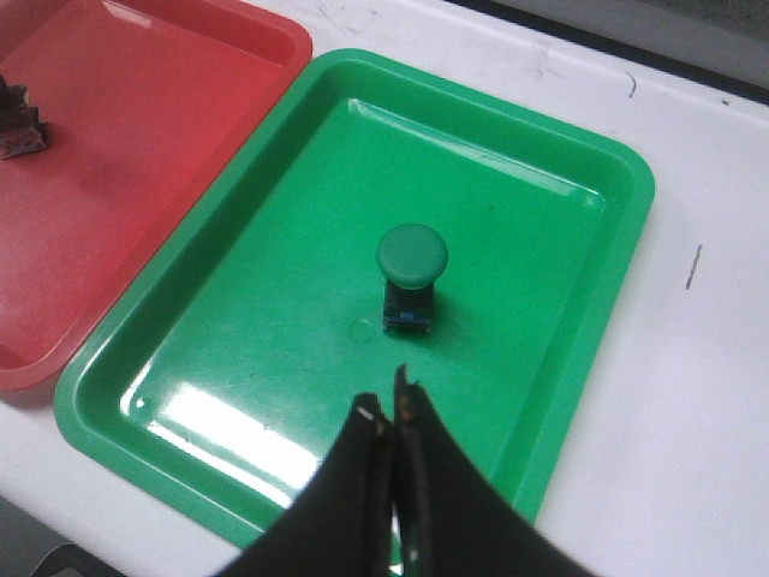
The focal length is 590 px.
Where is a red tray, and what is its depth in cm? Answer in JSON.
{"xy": [150, 90], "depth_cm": 46.7}
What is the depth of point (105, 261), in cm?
39.5
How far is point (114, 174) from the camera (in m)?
0.429
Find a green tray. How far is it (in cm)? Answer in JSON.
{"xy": [212, 387], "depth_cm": 35.4}
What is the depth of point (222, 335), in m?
0.370
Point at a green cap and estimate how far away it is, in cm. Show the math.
Pixel: (412, 253)
Opposite edges: (388, 231), (435, 278)
Apparent size = √((435 - 388)² + (278 - 231)²) = 66 px
True size ≈ 3.7 cm
Depth = focal length · true size / apparent size = 590 · 3.7 / 66 = 33.1 cm
